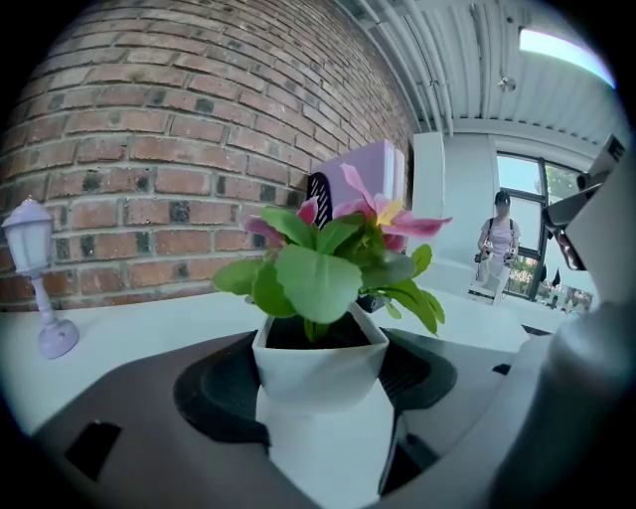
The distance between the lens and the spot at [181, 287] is 24 cm.
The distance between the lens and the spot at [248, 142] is 28 cm.
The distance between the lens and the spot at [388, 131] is 78 cm.
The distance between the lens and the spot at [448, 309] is 30 cm.
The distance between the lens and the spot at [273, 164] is 34 cm.
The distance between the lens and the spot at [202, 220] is 25 cm.
